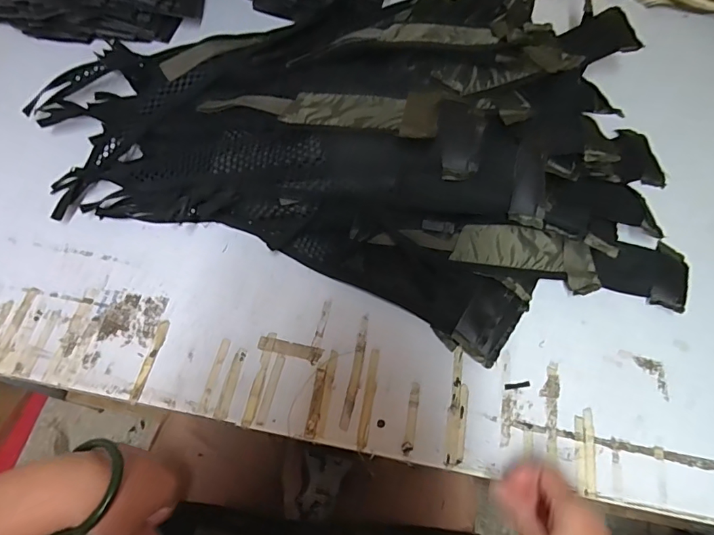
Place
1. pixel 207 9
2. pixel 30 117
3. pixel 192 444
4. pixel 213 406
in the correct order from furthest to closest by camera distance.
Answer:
pixel 207 9 → pixel 30 117 → pixel 192 444 → pixel 213 406

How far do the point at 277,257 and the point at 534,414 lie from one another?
1.067 feet

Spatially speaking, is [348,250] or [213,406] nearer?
[213,406]

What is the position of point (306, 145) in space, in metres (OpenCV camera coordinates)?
(-0.051, -0.123, 0.458)

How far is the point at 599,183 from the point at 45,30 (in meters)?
0.759

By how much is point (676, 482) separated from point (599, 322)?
0.551 ft

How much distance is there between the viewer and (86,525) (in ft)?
1.082

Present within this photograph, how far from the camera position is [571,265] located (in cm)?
51.2

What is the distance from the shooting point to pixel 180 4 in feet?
2.077

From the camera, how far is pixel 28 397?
1.109 m

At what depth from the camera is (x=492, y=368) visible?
0.482 m

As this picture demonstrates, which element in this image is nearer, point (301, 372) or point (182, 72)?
point (301, 372)

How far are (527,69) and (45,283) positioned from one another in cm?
58.0

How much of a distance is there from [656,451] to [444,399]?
0.704 ft

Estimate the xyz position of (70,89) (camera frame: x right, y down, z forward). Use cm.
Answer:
(-35.6, -22.0, 56.5)

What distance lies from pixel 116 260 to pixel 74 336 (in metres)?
0.094

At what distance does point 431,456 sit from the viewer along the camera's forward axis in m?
0.442

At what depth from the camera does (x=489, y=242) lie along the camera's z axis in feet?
1.662

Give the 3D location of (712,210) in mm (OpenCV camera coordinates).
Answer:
(463, -73, 588)

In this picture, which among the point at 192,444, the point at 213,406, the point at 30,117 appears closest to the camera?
the point at 213,406

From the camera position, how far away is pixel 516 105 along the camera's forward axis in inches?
18.98

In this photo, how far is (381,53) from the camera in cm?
49.0
